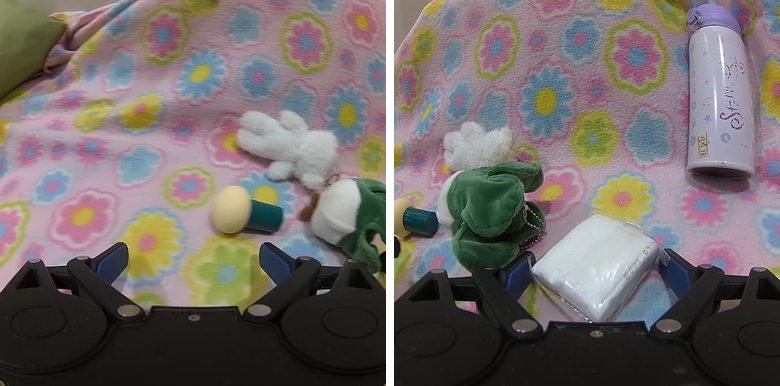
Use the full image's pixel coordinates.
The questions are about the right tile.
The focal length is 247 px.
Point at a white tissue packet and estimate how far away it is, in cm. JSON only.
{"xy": [599, 271], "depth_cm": 10.6}
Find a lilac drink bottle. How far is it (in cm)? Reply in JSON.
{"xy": [719, 94], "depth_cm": 17.7}
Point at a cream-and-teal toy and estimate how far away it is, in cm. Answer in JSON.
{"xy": [411, 221], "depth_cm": 17.7}
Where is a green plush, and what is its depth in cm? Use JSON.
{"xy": [486, 212], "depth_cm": 13.7}
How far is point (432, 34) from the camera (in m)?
0.230
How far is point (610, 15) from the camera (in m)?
0.205
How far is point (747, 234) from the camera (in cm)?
15.0
